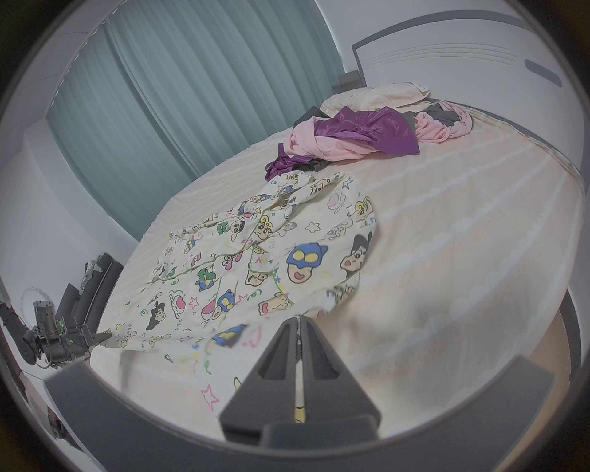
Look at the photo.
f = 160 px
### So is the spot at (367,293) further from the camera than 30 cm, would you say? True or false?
False.

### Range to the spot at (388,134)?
Its depth is about 28.0 cm.

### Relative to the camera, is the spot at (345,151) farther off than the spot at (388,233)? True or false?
True.

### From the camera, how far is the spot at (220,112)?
Around 111.2 cm.

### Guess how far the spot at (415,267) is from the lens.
Approximately 14.8 cm.

